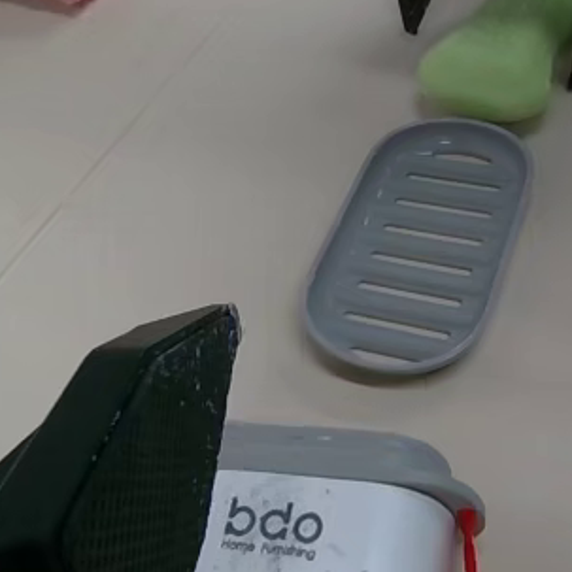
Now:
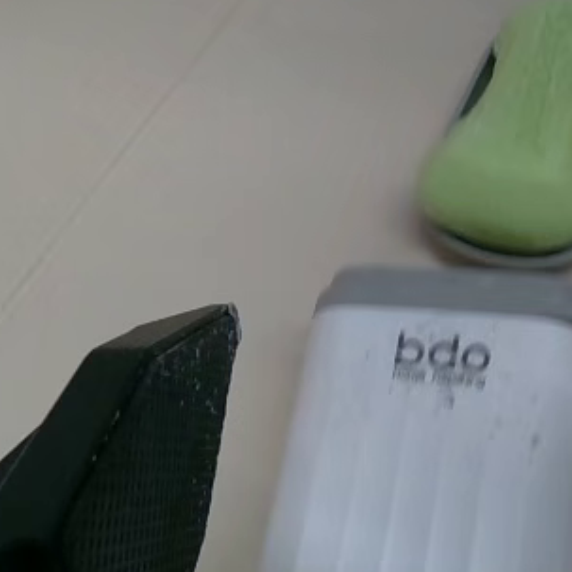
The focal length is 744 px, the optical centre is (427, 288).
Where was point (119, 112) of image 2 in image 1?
[5, 230]
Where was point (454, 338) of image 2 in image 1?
[287, 507]
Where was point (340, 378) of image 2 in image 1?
hidden
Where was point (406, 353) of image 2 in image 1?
[237, 523]
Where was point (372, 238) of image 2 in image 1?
[245, 371]
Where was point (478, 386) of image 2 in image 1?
[308, 558]
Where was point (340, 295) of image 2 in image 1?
hidden
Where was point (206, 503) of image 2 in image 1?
on the gripper
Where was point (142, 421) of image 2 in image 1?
on the gripper
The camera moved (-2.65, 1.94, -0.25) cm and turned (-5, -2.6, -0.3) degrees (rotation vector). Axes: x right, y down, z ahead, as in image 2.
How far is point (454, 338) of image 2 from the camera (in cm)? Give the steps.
Same point in image 1: (287, 507)
Lens distortion: small
With the camera's turn undone = (287, 507) rotated by (5, 2.6, 0.3) degrees = (323, 436)
Shift in x = 323 − 454 = -131 px
Pixels from centre = 323 − 427 = -104 px
Depth = (focal length × move right − pixels from centre × move ahead) / shift = (744 × (-2.65) − (-104) × (-0.25)) / (-131) = (-1971.6 − 26) / (-131) = -1997.6 / (-131) = 15.2 cm
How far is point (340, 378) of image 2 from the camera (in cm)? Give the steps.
Same point in image 1: hidden, so can't triangulate
Estimated depth ≈ 15.3 cm
